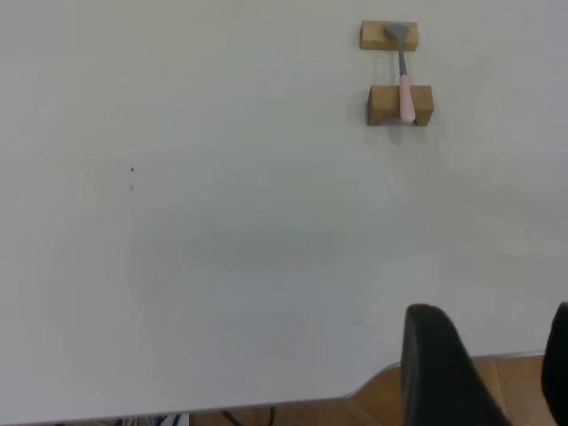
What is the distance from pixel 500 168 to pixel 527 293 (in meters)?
0.129

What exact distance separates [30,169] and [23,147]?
1.09 inches

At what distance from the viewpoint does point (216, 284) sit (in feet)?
1.606

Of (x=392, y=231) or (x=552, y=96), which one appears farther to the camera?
(x=552, y=96)

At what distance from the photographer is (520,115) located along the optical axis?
0.570m

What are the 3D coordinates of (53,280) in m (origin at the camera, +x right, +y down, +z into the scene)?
(-0.211, 0.054, 0.491)

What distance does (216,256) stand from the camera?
1.644ft

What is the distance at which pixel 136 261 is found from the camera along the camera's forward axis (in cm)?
49.9

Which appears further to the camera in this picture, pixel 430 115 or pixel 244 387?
pixel 430 115

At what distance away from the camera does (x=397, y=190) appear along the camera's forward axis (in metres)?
0.532

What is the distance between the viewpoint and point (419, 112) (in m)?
0.541

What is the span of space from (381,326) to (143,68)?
37.2cm

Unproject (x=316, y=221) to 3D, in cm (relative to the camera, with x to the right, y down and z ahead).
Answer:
(2.5, 0.2, 51.7)

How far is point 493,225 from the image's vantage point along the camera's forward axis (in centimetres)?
51.5

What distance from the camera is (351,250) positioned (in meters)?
0.504

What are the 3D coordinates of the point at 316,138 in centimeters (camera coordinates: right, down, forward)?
(2.7, -8.4, 55.8)

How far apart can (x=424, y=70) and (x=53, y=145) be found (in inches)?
15.64

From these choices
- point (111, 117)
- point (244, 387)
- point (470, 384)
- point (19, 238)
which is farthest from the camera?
point (111, 117)

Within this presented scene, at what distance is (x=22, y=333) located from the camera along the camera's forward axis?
47.0cm

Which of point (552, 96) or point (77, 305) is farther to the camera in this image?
point (552, 96)

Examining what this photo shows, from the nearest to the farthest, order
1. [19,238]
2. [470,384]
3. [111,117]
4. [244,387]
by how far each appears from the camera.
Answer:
[470,384], [244,387], [19,238], [111,117]

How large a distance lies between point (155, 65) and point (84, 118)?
0.319ft

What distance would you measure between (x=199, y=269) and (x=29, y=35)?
1.147 ft
